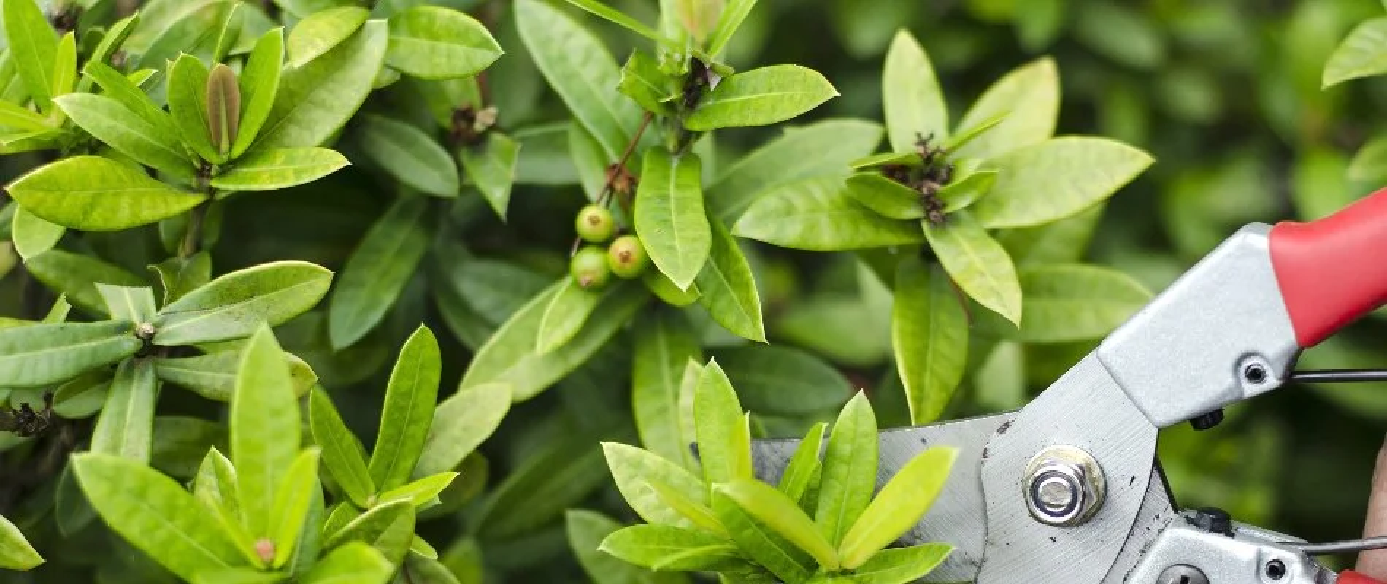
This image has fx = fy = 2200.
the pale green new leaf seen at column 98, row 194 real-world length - 1.4 inches
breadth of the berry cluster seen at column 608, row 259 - 0.6 inches
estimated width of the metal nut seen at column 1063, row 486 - 0.6 inches
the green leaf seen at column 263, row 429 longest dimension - 1.4 inches
